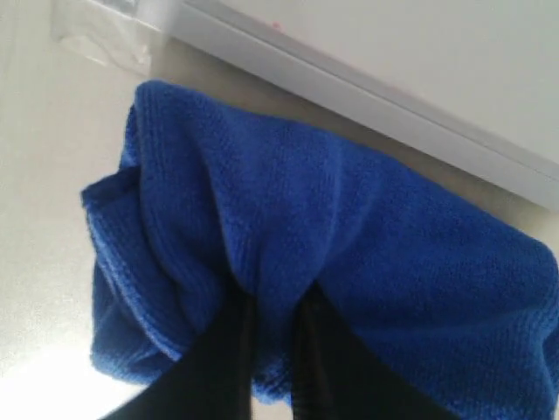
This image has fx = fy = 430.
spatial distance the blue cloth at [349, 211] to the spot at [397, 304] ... 29 millimeters
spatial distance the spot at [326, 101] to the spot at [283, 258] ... 61 millimeters
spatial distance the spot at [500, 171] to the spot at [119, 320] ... 132 millimeters
